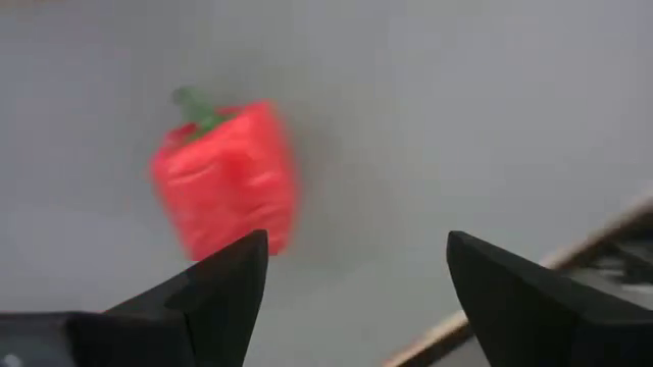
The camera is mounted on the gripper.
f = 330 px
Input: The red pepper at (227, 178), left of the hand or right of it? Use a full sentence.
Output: To line up with the red pepper at (227, 178), the gripper must shift left.
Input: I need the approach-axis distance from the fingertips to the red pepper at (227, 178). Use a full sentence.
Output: Counting only the direction the gripper points, the red pepper at (227, 178) is ahead of the jaw tips by 0.038 metres.
